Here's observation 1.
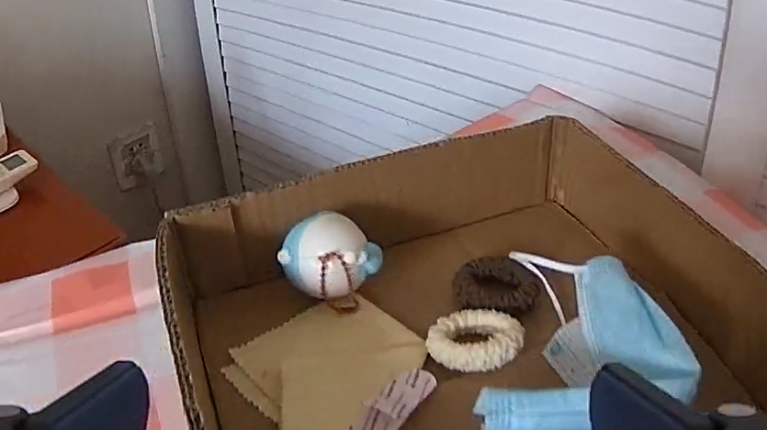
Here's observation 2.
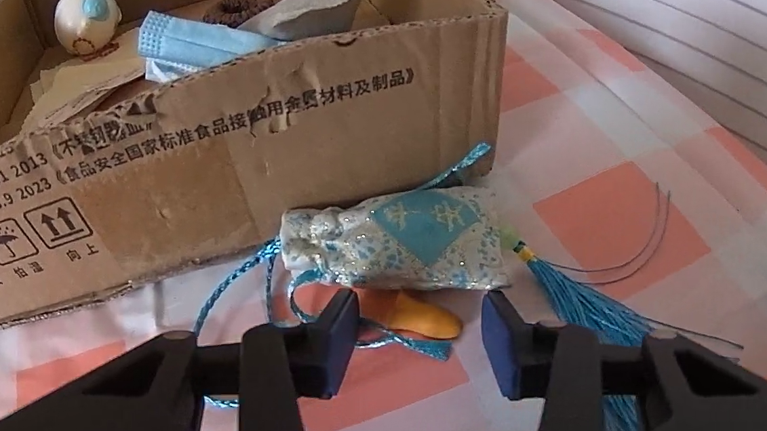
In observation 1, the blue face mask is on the right.
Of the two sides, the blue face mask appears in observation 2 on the left.
